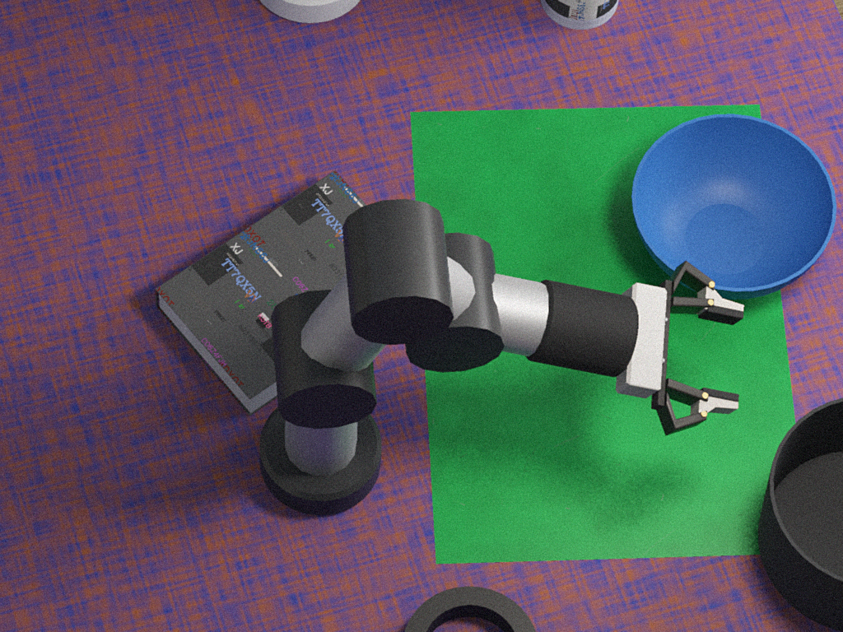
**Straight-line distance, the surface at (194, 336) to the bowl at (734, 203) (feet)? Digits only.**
1.6

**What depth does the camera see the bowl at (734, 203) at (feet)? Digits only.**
9.7

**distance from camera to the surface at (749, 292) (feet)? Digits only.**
9.4

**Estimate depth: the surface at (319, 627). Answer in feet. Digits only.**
9.1

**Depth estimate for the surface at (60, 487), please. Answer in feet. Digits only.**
9.2

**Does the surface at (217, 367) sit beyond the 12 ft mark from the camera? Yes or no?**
No.

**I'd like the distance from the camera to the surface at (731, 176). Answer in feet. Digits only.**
9.7

